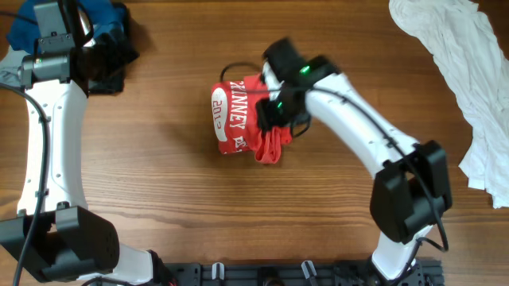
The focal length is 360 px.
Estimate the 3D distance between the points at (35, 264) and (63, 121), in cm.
17.3
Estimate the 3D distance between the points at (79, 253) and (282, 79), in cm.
44.0
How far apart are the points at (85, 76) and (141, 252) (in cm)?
32.9
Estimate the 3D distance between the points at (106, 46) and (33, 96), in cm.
22.1
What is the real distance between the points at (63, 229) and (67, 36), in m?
0.294
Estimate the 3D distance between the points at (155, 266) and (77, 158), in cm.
31.8
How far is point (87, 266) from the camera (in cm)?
44.8
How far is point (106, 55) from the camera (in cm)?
65.6
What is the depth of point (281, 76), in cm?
66.7
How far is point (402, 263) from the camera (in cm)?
61.2
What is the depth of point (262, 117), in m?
0.756
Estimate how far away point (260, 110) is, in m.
0.760
